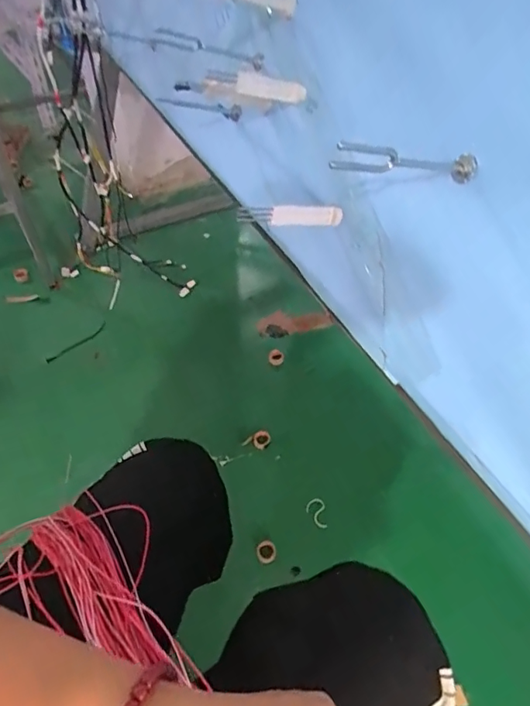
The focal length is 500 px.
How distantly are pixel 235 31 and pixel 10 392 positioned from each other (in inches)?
40.26

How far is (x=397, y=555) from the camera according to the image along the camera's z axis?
3.662ft

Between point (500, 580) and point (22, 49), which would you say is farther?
point (22, 49)

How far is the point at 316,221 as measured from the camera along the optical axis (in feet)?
1.921

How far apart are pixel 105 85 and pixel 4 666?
4.049 feet

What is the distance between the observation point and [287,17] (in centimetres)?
62.6

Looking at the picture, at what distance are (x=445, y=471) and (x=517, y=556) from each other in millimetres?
214

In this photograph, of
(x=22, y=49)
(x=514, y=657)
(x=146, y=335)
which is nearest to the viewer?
(x=514, y=657)

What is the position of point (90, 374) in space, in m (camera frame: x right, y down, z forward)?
(-0.479, 0.058, 1.365)

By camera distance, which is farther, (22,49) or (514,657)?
(22,49)

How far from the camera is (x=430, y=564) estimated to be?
1.093 metres

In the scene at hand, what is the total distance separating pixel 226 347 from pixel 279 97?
851 mm

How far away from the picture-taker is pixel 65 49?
3.818 feet

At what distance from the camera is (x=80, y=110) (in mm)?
1125

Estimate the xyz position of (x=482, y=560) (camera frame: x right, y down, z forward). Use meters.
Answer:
(0.463, 0.441, 1.060)

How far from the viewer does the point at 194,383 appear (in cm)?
138.5

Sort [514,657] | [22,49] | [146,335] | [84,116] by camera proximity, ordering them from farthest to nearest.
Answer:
[22,49] → [146,335] → [84,116] → [514,657]

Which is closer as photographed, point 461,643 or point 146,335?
point 461,643

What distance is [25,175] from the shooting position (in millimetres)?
1688

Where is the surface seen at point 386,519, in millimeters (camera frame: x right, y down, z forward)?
(280, 383, 1148)

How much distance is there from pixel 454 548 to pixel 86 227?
1.291 m

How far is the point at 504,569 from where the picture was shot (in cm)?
103.9

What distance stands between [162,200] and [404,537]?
4.387 ft
